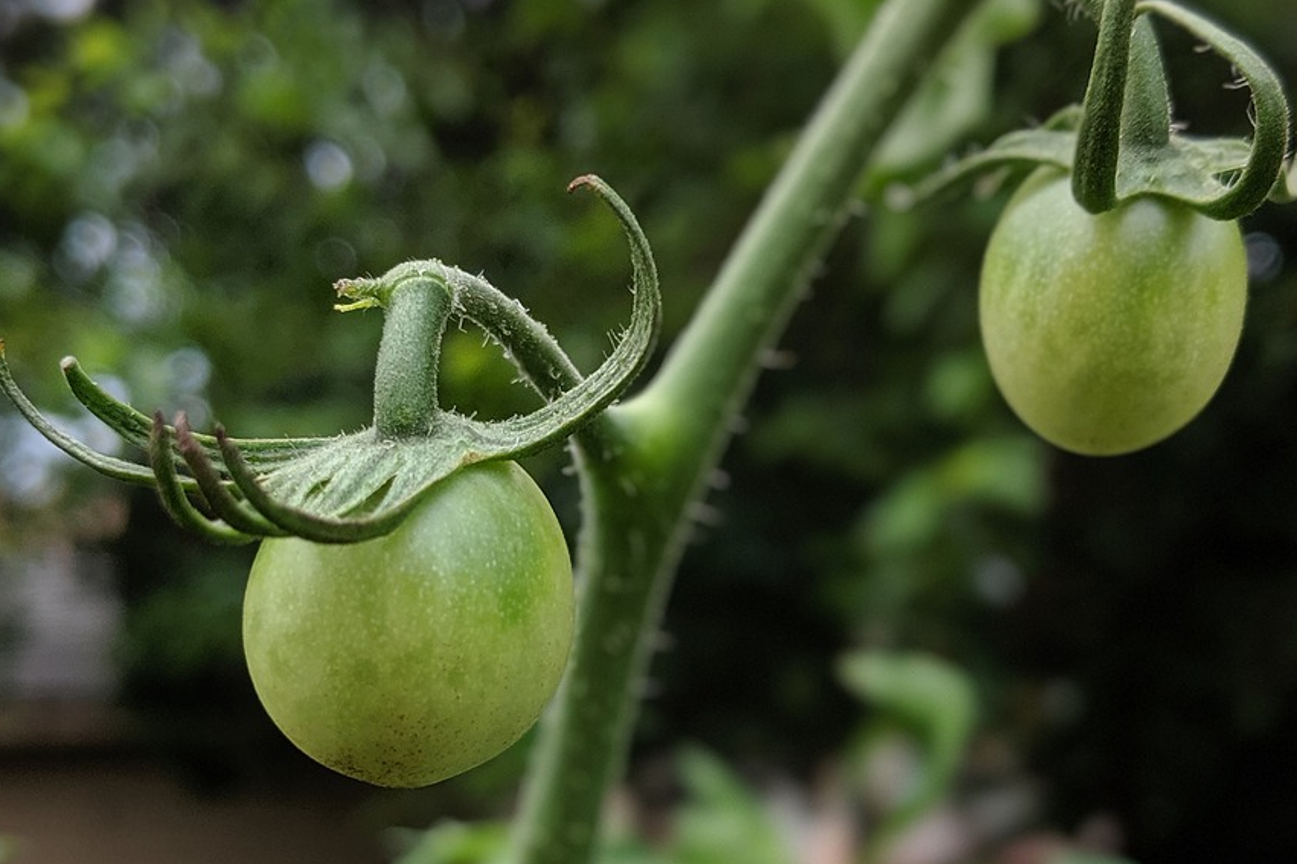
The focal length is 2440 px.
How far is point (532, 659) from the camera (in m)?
0.114
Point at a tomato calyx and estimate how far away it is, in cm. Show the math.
Pixel: (403, 410)
Edge pixels: (80, 462), (660, 322)
Size in pixels = √((660 − 80)² + (462 − 322)²) = 597 px
Real size ≈ 2.8 cm
Depth = focal length × real size ÷ size in pixels = 2440 × 2.8 ÷ 597 = 11.4 cm
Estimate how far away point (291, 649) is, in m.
0.114
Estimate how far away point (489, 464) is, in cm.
11.5
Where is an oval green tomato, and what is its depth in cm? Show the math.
Pixel: (416, 630)
Edge pixels: (267, 712), (567, 549)
Size in pixels = √((567 − 267)² + (712 − 549)²) = 341 px
Real size ≈ 1.6 cm
Depth = focal length × real size ÷ size in pixels = 2440 × 1.6 ÷ 341 = 11.4 cm
